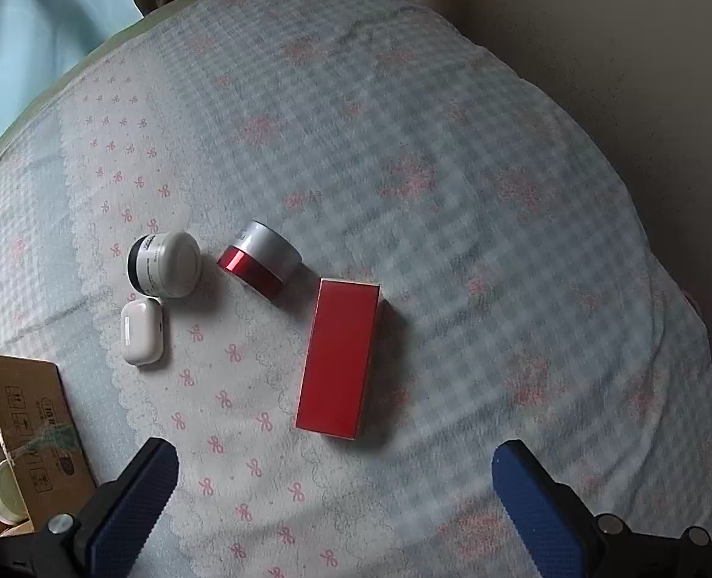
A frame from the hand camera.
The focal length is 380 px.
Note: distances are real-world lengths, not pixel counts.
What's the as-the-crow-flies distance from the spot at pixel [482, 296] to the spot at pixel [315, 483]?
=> Roughly 187 mm.
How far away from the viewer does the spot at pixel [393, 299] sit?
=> Its depth is about 279 mm.
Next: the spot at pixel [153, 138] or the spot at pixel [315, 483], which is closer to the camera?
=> The closer one is the spot at pixel [315, 483].
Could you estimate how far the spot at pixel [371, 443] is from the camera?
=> About 251 mm.
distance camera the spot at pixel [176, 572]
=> Maybe 230 mm.
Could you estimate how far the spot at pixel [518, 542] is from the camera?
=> Roughly 212 mm.
